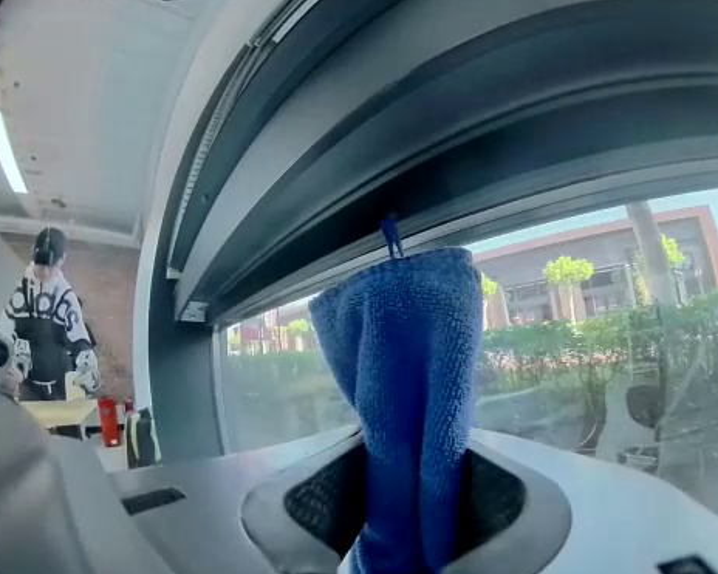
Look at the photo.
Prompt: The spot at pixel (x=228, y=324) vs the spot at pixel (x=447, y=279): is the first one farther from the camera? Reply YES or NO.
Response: YES

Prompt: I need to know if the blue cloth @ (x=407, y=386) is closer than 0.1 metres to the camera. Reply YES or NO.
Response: YES

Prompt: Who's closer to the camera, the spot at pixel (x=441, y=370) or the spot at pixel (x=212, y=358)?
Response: the spot at pixel (x=441, y=370)

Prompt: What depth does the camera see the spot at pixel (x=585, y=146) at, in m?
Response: 0.056 metres

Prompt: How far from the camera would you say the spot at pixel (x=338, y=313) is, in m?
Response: 0.096 metres

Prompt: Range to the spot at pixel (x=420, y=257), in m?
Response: 0.080 metres

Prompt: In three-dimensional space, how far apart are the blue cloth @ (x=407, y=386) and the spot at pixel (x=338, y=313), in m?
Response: 0.041 metres

